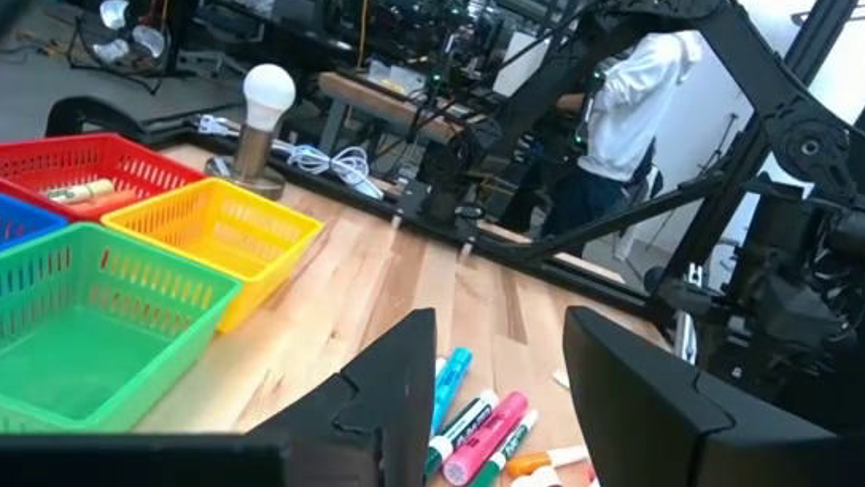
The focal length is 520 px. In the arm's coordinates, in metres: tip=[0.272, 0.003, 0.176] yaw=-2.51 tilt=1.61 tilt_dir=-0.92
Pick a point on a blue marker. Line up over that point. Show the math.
Blue marker: pixel (452, 374)
Where the gripper would land: below the image
Offset right in the image ≈ 0.044 m
Offset up in the image ≈ 0.280 m
Image right, in the arm's axes = (cos(yaw), sin(yaw)) = (cos(-2.51), sin(-2.51)) = (-0.807, -0.590)
Image up, in the arm's axes = (-sin(yaw), cos(yaw)) = (0.590, -0.807)
Move = offset right × image right + offset up × image up = 0.044 × (-0.807, -0.590) + 0.280 × (0.590, -0.807) = (0.130, -0.252) m
Goal = tip + move = (0.272, 0.003) + (0.130, -0.252) = (0.402, -0.249) m
Length of the move = √(0.130² + (-0.252)²) = 0.284 m
Lined up before moving (within 0.02 m)? 0.284 ≥ 0.02, so no
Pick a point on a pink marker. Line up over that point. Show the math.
Pink marker: pixel (463, 463)
Where the gripper would land: below the image
Offset right in the image ≈ 0.054 m
Offset up in the image ≈ 0.179 m
Image right, in the arm's axes = (cos(yaw), sin(yaw)) = (cos(-2.51), sin(-2.51)) = (-0.807, -0.590)
Image up, in the arm's axes = (-sin(yaw), cos(yaw)) = (0.590, -0.807)
Move = offset right × image right + offset up × image up = 0.054 × (-0.807, -0.590) + 0.179 × (0.590, -0.807) = (0.062, -0.176) m
Goal = tip + move = (0.272, 0.003) + (0.062, -0.176) = (0.334, -0.173) m
Length of the move = √(0.062² + (-0.176)²) = 0.187 m
Lined up before moving (within 0.02 m)? 0.187 ≥ 0.02, so no
